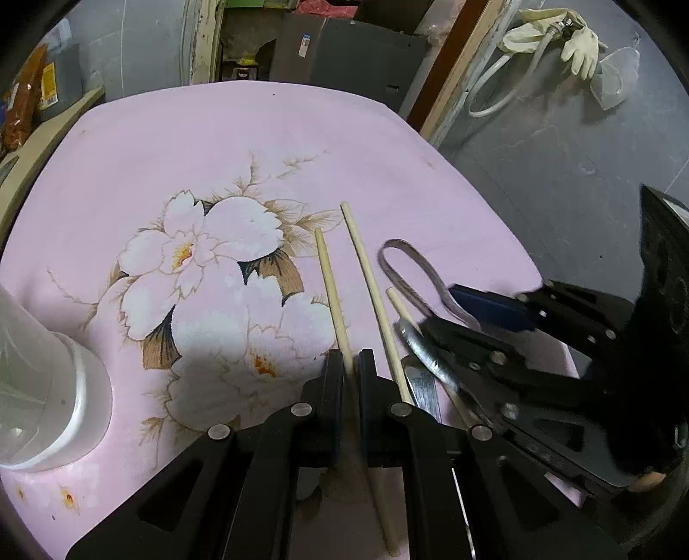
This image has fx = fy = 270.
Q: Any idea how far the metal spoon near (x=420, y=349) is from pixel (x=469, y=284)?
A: 7.0 cm
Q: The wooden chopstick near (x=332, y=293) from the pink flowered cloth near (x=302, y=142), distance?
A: 14.9 cm
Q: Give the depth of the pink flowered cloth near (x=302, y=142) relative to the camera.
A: 20.5 cm
